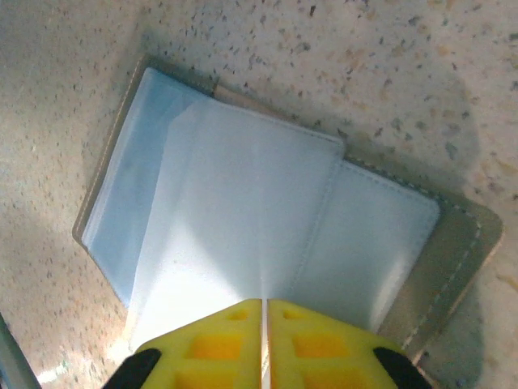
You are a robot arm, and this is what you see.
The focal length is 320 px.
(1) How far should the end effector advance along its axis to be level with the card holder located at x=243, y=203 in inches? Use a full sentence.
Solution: Ignoring sideways offset, the card holder located at x=243, y=203 is ahead of the fingertips along the tool axis by 0.9 inches.
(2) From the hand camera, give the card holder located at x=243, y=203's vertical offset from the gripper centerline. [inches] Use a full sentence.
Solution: In the end effector's frame, the card holder located at x=243, y=203's up/down displacement from the approach line is 1.0 inches up.
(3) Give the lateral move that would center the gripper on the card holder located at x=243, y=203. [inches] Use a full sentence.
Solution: Relative to the jaws, the side-to-side position of the card holder located at x=243, y=203 is 0.3 inches left.
